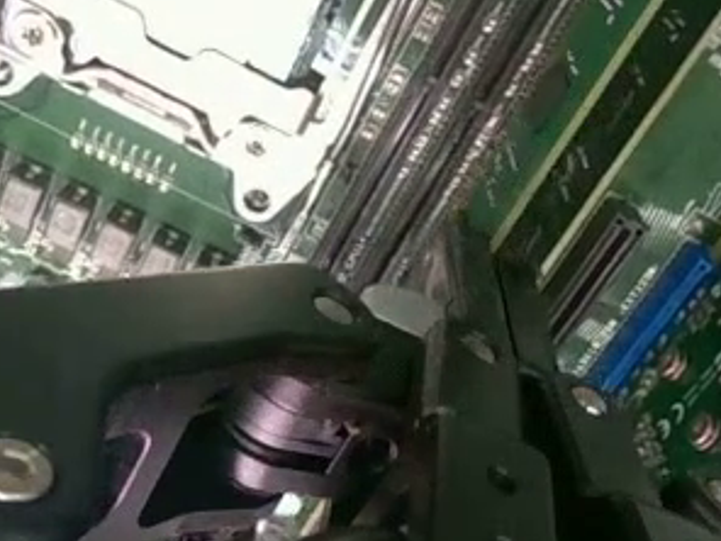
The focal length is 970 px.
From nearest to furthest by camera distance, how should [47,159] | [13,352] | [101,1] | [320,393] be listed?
[13,352] → [320,393] → [101,1] → [47,159]

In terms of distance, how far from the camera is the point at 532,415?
0.428ft

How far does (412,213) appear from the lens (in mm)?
203

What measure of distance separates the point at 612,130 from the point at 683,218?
0.039 meters

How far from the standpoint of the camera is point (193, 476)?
108 mm

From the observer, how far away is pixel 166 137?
0.654 ft

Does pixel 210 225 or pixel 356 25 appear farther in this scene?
pixel 210 225

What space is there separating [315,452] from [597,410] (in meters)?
0.041

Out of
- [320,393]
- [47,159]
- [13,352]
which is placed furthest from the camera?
[47,159]

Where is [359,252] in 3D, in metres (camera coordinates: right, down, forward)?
(0.000, -0.004, 0.208)

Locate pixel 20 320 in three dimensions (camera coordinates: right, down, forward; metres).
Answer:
(-0.031, 0.005, 0.090)

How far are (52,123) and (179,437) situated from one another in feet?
0.376

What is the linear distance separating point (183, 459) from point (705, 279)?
12.5 cm

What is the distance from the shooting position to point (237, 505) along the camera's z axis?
108 millimetres

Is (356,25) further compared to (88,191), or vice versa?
(88,191)

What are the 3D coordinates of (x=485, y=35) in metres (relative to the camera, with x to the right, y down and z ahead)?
(0.024, -0.044, 0.185)

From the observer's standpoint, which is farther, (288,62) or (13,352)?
(288,62)

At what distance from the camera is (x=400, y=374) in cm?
12.7

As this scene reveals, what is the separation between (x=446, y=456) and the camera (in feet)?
0.311

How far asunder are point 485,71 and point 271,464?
0.339ft

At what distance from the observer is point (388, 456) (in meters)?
0.118

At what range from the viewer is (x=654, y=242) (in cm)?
20.3

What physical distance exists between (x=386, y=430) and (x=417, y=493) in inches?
1.00
